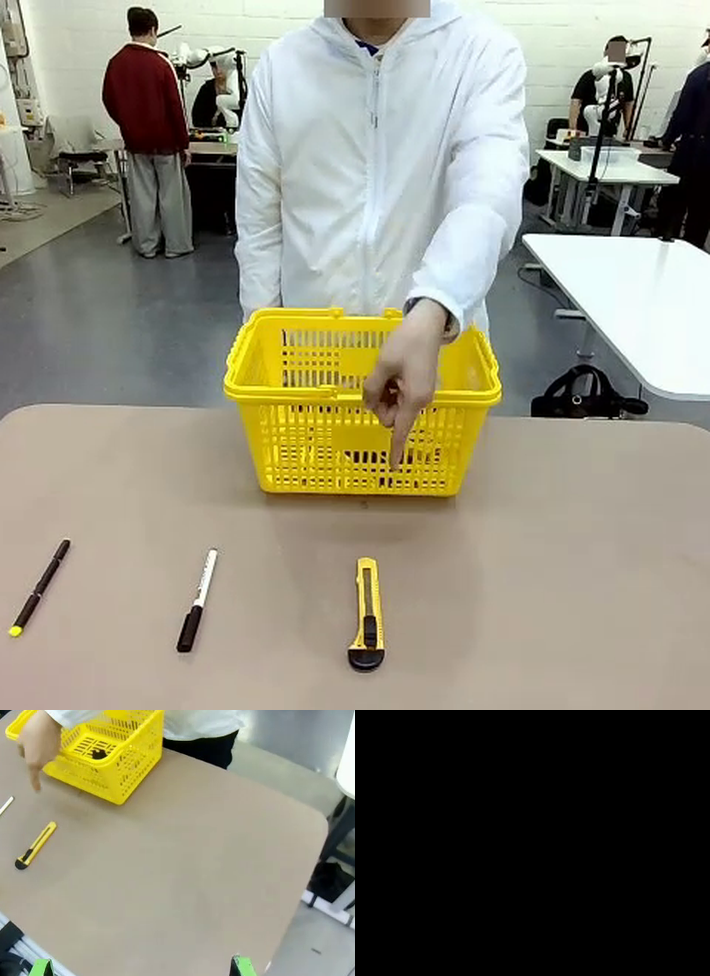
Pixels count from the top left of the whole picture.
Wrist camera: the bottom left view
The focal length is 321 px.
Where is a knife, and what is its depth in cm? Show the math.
Location: (35, 846)
Endpoints: (17, 869), (56, 824)
Size in the image = √((56 - 17)² + (869 - 824)²) = 60 px
True size ≈ 14.5 cm
Distance from the camera = focal length × true size / size in the image = 321 × 14.5 / 60 = 77.6 cm
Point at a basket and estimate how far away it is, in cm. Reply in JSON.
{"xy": [122, 764], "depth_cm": 64.6}
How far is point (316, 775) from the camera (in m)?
1.810
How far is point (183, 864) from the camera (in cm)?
66.9
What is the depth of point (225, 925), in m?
0.596
